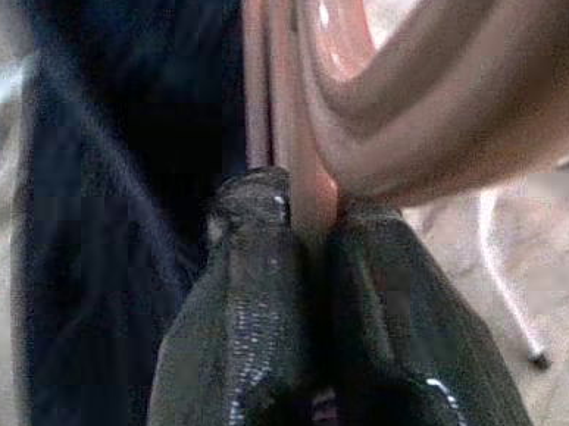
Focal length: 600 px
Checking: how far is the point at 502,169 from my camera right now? Somewhere near 0.066 metres.
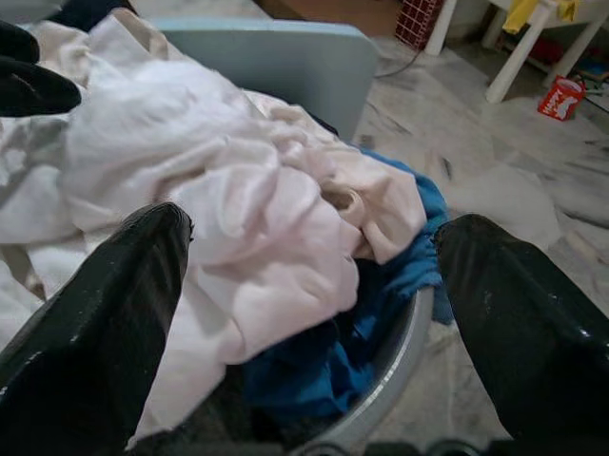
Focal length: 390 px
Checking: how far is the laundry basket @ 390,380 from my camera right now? Somewhere near 0.241 metres.
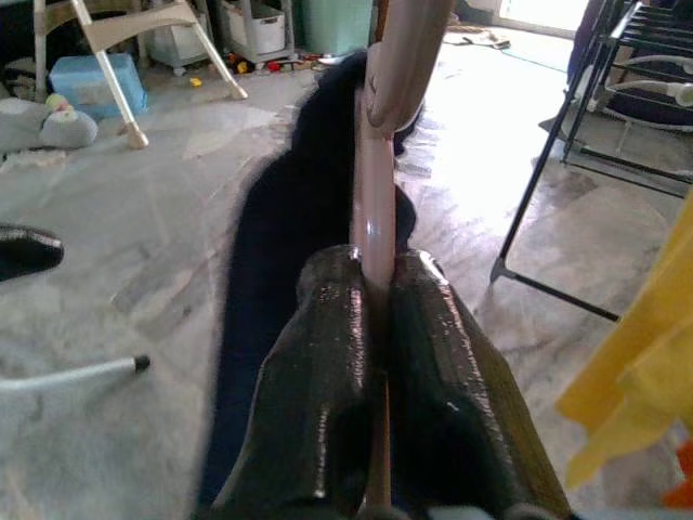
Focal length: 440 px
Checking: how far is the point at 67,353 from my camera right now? Somewhere near 0.957 metres.
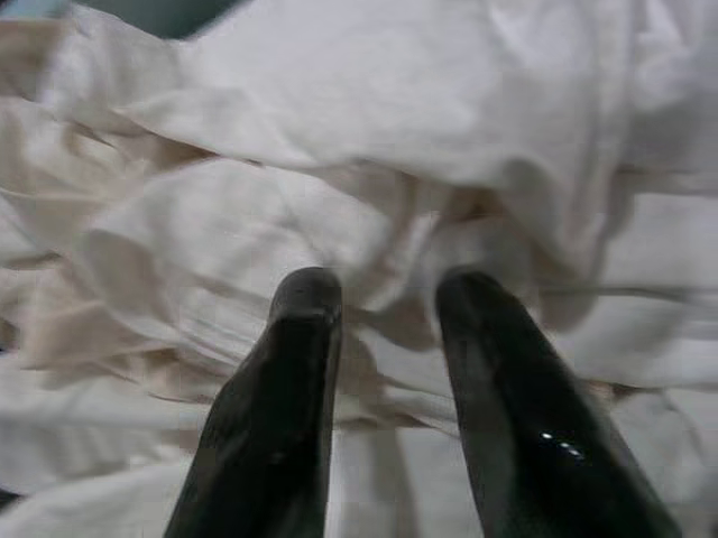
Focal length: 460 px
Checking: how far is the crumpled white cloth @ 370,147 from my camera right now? Somewhere near 0.095 metres.
